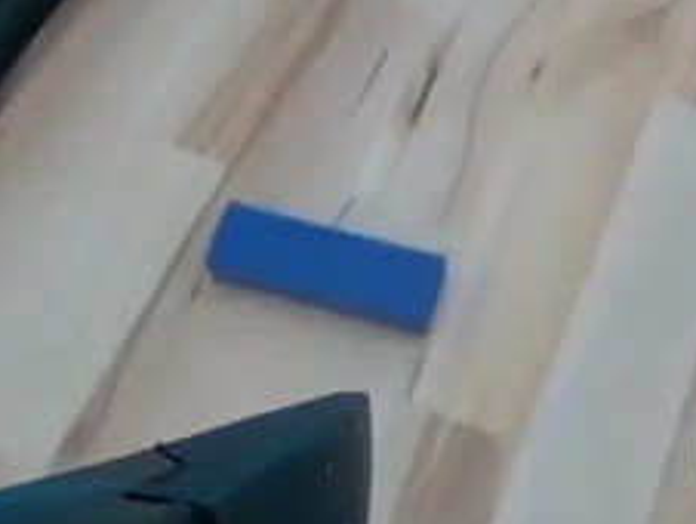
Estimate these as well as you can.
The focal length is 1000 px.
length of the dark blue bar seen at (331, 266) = 7.7 cm.
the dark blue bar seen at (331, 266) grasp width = 2.8 cm.
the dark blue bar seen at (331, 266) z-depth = 32.4 cm.
